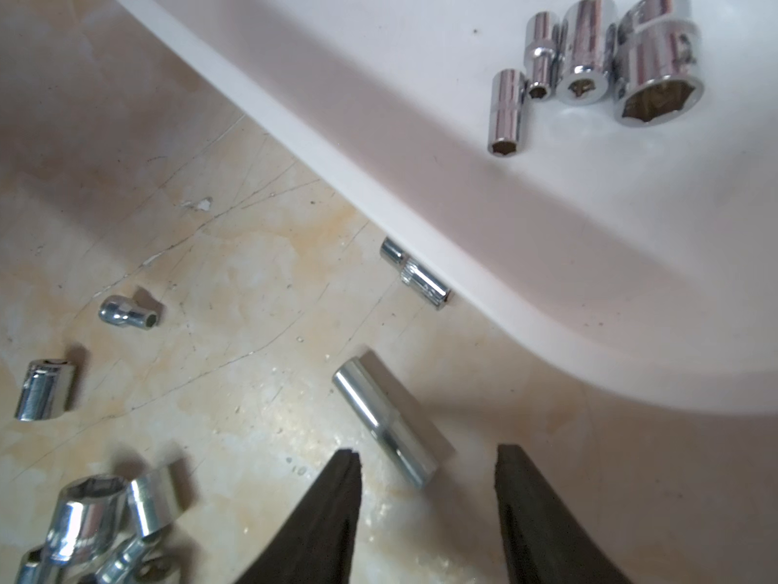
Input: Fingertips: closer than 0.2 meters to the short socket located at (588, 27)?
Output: yep
